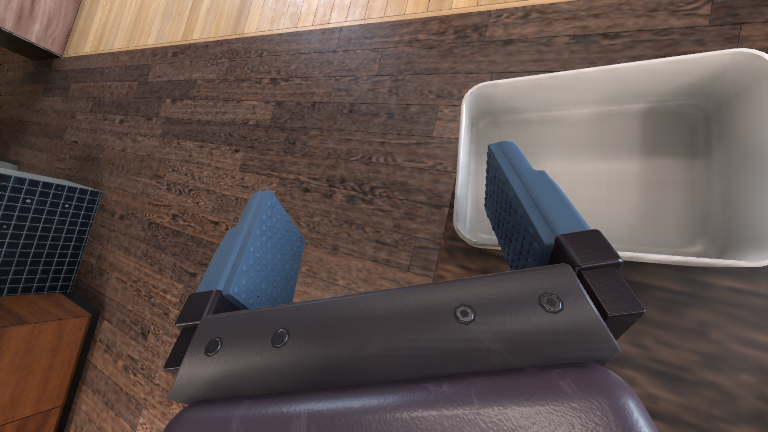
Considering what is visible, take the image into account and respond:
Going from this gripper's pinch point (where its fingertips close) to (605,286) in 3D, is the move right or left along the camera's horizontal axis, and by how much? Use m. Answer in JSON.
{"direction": "right", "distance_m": 0.052}

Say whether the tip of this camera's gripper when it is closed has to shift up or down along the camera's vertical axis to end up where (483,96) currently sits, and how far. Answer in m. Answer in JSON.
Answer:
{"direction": "up", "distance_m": 0.058}

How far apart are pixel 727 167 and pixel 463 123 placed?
0.115m

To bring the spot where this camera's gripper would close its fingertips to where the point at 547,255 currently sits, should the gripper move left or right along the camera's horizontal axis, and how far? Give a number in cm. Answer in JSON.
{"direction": "right", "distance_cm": 4.7}

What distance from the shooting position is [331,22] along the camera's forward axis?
1.253 metres

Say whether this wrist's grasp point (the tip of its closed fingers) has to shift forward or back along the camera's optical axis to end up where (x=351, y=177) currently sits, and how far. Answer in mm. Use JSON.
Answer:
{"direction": "forward", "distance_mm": 950}

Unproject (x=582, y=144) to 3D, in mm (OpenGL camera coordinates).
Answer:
(109, 39, -152)

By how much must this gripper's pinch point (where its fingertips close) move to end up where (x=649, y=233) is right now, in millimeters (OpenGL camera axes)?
(131, -17, -4)

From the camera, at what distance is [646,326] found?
131 millimetres

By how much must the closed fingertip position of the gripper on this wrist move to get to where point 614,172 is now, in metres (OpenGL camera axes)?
(0.121, 0.015, -0.013)

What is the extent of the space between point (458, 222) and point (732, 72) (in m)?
0.128

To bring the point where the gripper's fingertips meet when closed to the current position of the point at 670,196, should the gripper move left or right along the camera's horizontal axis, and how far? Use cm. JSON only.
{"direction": "right", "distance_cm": 14.0}

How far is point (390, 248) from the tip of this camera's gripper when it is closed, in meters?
0.851

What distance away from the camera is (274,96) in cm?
131.7

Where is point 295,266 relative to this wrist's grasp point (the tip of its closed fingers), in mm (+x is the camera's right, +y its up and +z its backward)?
(-42, -32, -2)

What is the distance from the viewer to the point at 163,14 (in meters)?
1.843

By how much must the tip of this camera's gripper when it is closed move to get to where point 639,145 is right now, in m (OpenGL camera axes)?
(0.132, 0.028, -0.011)

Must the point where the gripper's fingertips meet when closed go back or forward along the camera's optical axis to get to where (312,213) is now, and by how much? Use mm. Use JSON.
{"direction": "forward", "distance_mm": 997}

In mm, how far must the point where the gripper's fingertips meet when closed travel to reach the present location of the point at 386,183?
896

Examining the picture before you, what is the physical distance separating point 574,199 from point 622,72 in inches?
2.41
